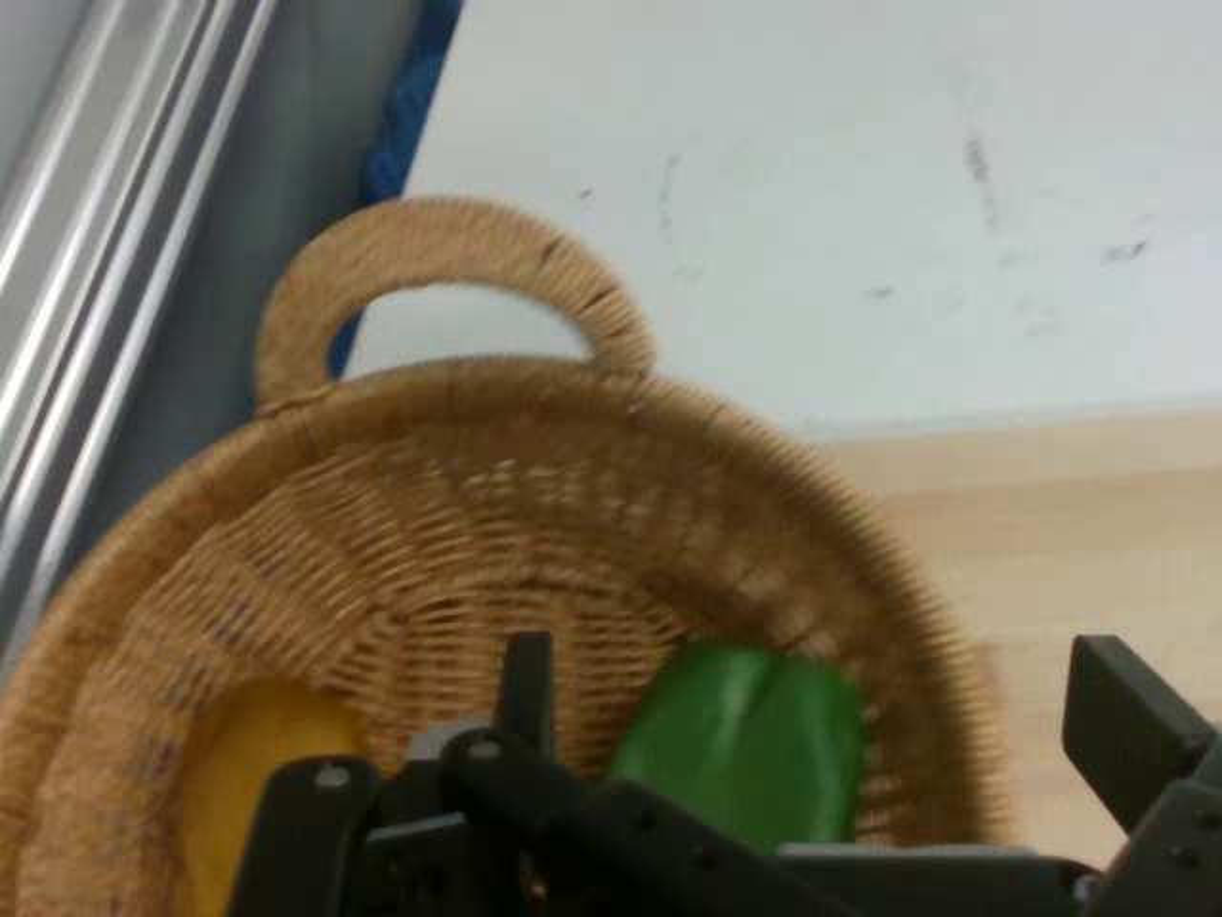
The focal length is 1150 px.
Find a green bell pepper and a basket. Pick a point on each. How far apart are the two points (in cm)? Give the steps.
Green bell pepper: pixel (749, 734), depth ≈ 28.9 cm
Basket: pixel (358, 545), depth ≈ 36.2 cm
Difference across the image ≈ 12.1 cm
Depth difference = 36.2 − 28.9 = 7.3 cm
Straight-line distance = √(difference across the image² + depth difference²) = √(12.1² + 7.3²) = 14.1 cm
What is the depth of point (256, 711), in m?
0.321
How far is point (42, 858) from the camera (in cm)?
31.1
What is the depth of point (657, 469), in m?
0.338
